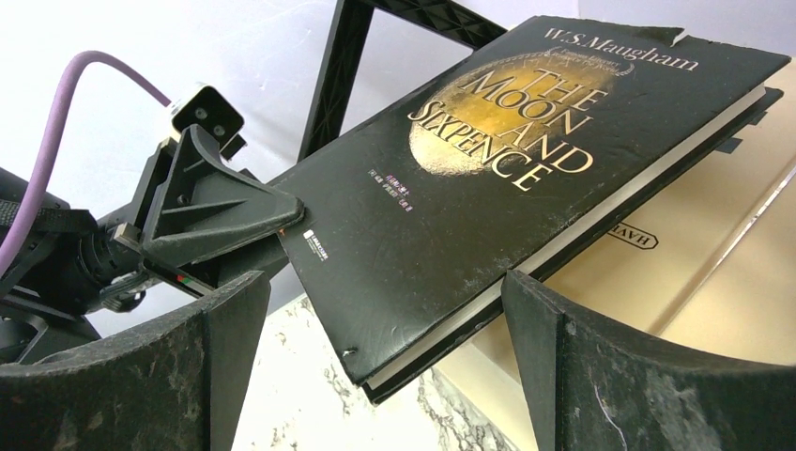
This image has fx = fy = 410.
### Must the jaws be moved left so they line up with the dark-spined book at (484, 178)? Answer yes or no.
No

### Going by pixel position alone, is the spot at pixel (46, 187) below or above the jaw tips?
Above

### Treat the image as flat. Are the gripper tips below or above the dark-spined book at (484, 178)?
Below

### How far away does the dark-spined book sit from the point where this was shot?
17.9 cm

